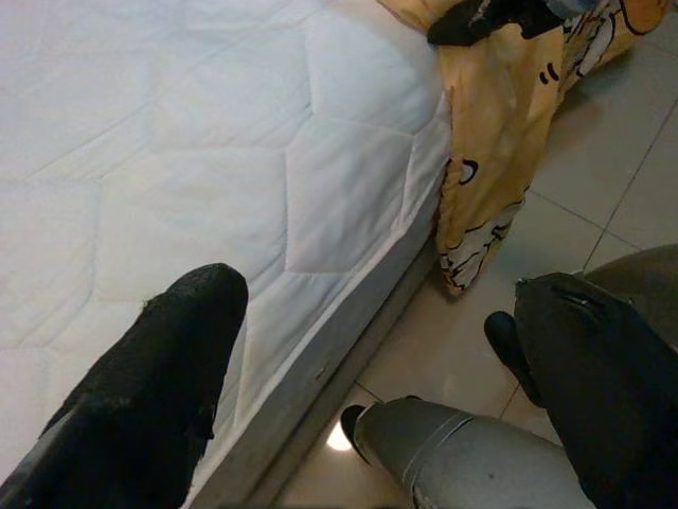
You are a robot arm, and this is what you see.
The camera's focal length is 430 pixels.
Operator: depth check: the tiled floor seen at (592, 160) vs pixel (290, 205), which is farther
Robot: tiled floor seen at (592, 160)
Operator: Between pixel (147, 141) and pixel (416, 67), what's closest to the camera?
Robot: pixel (147, 141)
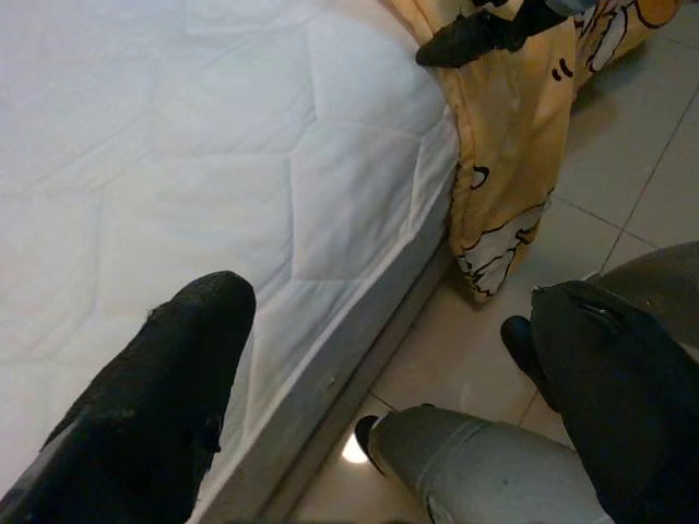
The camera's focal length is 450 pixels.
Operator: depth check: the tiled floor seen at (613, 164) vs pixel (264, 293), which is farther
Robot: tiled floor seen at (613, 164)
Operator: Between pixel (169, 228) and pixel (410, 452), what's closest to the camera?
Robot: pixel (169, 228)
